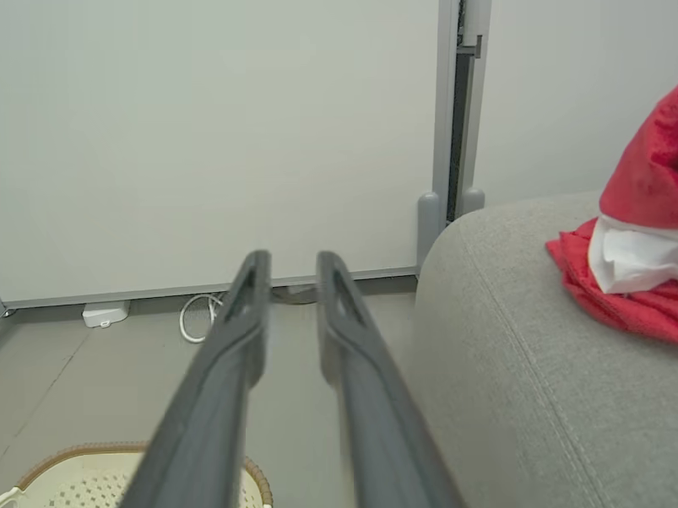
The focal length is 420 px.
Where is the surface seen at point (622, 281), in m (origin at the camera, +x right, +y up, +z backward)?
(0.179, -0.017, -0.278)

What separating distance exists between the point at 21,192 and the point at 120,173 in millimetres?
208

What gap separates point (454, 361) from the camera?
1.281ft

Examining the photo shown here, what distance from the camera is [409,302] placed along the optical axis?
2.965ft

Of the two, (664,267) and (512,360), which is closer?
(664,267)

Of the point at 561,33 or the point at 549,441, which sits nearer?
the point at 549,441

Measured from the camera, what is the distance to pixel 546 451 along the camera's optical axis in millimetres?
260

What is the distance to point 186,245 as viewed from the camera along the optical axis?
811 mm

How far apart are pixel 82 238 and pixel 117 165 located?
0.616 ft

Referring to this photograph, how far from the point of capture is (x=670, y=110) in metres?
0.26

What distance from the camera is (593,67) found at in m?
0.69

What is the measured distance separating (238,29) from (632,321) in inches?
24.42

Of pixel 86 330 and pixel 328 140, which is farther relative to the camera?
pixel 86 330

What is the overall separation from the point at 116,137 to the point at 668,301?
0.76 meters

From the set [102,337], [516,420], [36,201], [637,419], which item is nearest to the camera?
[637,419]

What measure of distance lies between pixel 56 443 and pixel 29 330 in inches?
15.12

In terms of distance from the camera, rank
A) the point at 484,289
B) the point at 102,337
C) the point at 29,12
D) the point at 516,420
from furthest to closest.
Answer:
the point at 102,337 > the point at 29,12 > the point at 484,289 > the point at 516,420

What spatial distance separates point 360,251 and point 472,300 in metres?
0.46

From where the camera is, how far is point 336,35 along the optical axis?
2.082 ft

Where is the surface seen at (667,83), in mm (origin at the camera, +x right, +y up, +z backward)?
(535, 279, -703)

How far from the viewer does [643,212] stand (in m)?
0.27

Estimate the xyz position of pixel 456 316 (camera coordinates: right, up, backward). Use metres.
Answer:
(0.108, -0.058, -0.402)

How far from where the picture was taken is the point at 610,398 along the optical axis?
25.9 centimetres
